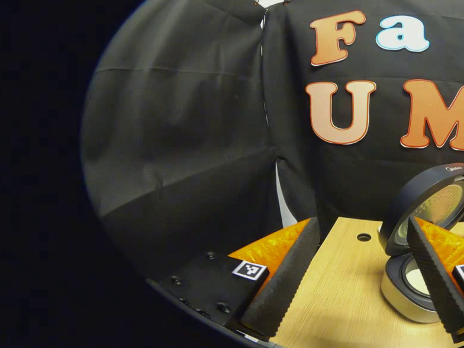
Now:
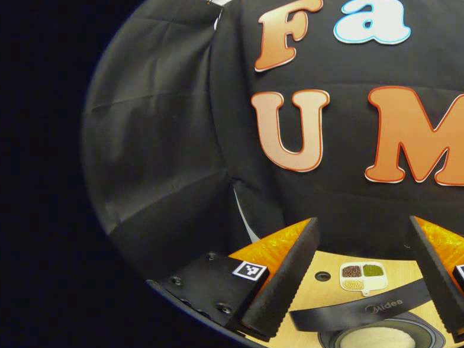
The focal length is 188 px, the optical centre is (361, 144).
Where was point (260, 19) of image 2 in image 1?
[312, 24]
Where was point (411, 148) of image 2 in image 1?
[432, 121]
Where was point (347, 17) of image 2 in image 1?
[384, 30]
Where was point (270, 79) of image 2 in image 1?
[323, 72]
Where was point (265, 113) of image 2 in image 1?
[319, 98]
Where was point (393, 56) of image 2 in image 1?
[418, 60]
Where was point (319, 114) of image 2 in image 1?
[367, 98]
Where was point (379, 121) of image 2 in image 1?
[411, 102]
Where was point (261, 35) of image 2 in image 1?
[315, 37]
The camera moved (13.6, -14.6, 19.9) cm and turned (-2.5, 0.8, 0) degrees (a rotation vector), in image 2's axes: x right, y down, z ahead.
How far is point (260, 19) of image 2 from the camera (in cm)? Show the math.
Match in image 1: (312, 24)
Lens distortion: too large to triangulate
Estimated depth ~ 50.6 cm
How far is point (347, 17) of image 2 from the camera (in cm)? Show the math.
Match in image 1: (384, 30)
Lens distortion: too large to triangulate
Estimated depth ~ 46.2 cm
